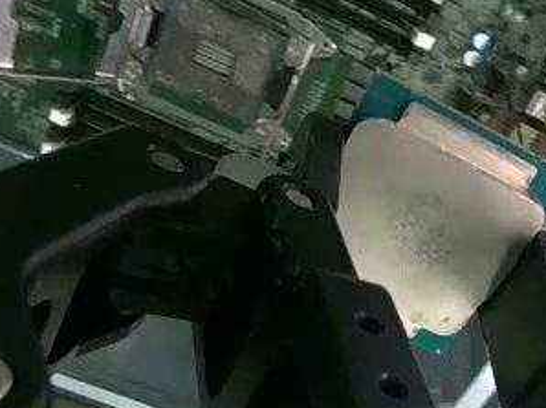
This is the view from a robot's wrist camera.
Operator: Which is the more distant of pixel (233, 176) and pixel (74, 242)?
Robot: Pixel (233, 176).
Operator: Estimate the camera's range to pixel (72, 390). Round it.
Robot: Roughly 29 cm.
Operator: Which is nearer to the camera, would you say: pixel (407, 209) or pixel (61, 249)?
Robot: Pixel (61, 249).
